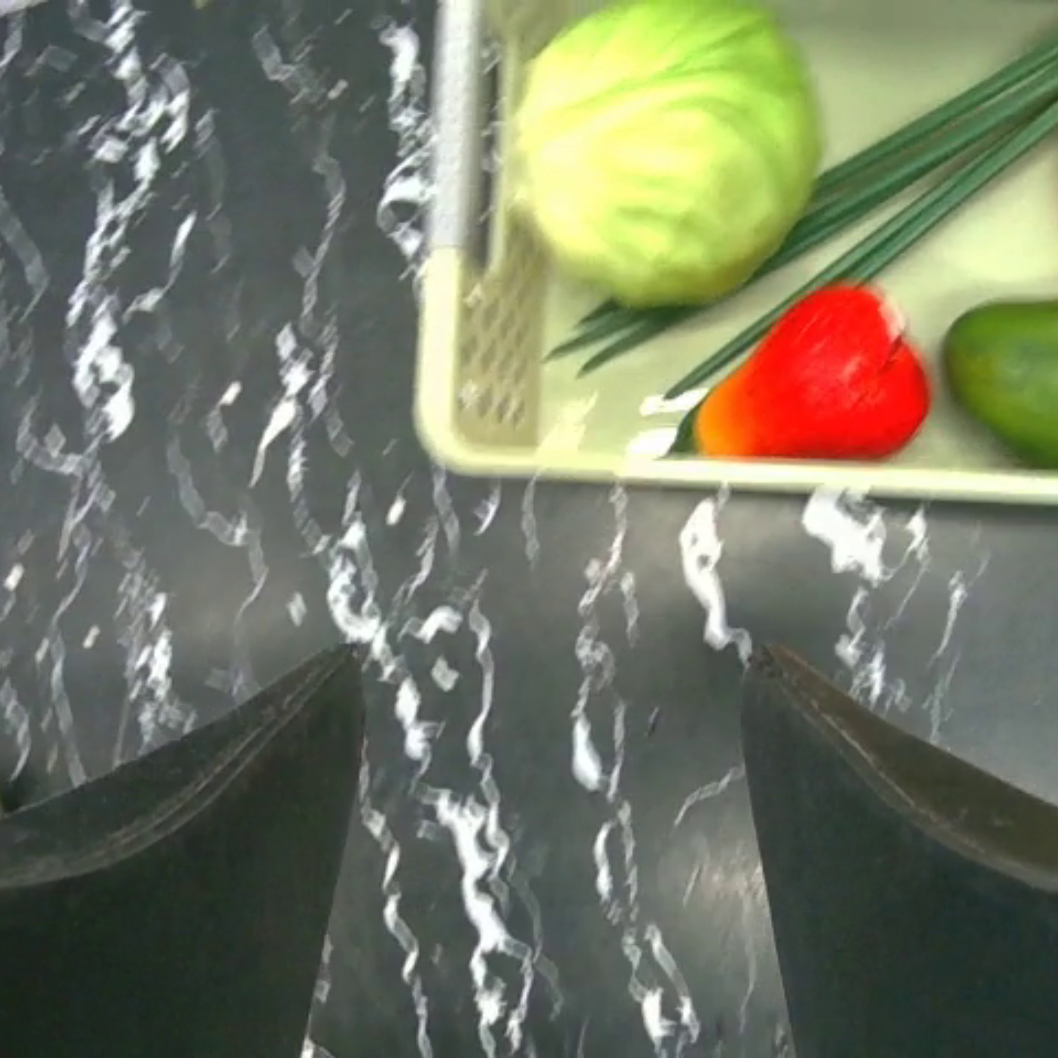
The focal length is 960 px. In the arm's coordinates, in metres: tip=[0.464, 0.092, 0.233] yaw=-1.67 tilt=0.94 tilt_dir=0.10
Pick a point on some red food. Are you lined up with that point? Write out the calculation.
Red food: at (823, 397)
Spot straight below the gripper: (703, 610)
Error right in the picture ≈ 0.045 m
Error up in the picture ≈ 0.067 m
Picture right, in the arm's axes = (cos(yaw), sin(yaw)) = (cos(-1.67), sin(-1.67)) = (-0.099, -0.995)
Picture up, in the arm's axes = (-sin(yaw), cos(yaw)) = (0.995, -0.099)
Move = error right · picture right + error up · picture up = 0.045 · (-0.099, -0.995) + 0.067 · (0.995, -0.099) = (0.062, -0.051) m
Goal = tip + move = (0.464, 0.092) + (0.062, -0.051) = (0.526, 0.041) m
Length of the move = √(0.062² + (-0.051)²) = 0.080 m
Lined up (within 0.02 m)? 0.080 ≥ 0.02, so no
